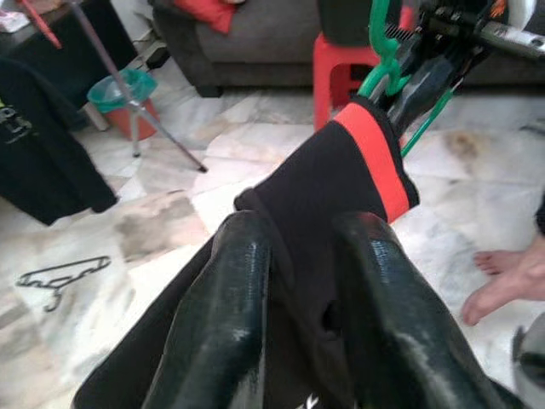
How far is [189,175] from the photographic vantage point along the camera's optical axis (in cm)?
138.9

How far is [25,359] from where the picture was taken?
1.037 metres

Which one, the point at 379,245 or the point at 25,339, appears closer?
the point at 379,245

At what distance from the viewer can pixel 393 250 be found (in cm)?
7.2

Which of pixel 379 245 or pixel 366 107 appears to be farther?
pixel 366 107

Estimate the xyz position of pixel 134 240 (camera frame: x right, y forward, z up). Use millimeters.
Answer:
(-512, 1238, -137)

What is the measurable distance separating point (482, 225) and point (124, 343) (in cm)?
111.6

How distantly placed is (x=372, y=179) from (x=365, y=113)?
0.035 meters

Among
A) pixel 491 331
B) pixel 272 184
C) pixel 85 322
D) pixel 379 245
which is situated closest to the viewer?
pixel 379 245

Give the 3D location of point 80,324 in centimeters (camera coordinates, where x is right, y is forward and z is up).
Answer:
(-61.7, 107.1, -38.2)

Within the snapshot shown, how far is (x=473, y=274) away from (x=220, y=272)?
3.476ft

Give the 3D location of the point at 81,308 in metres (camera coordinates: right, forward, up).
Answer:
(-0.634, 1.106, -0.344)

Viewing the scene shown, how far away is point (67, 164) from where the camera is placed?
1.014m

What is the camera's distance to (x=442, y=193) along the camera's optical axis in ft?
3.749

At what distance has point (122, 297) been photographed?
1099 millimetres

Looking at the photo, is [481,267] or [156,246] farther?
[156,246]

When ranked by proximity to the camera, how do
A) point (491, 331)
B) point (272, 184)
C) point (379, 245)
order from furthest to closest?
point (491, 331) → point (272, 184) → point (379, 245)

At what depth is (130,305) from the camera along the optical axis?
107.4 cm

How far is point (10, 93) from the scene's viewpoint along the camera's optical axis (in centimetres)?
86.6

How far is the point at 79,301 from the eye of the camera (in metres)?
1.127

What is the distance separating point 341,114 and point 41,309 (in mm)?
1321

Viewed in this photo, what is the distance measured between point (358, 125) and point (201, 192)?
3.896 feet

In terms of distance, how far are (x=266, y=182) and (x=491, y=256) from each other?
3.167 feet
